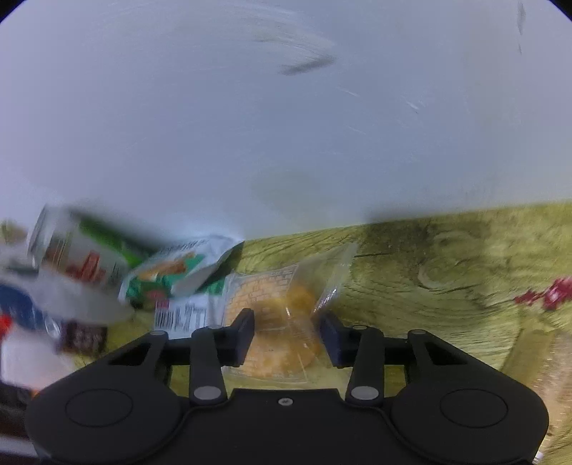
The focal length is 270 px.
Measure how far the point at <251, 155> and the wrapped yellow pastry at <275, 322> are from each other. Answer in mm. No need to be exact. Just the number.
91
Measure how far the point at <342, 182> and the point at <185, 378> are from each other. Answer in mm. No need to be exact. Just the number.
207
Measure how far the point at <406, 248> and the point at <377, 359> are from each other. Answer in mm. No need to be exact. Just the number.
128
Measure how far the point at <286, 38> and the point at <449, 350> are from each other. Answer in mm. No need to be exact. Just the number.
121
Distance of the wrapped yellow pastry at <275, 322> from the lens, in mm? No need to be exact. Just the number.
135
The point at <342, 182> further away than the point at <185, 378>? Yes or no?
no
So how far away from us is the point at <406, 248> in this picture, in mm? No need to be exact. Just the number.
180
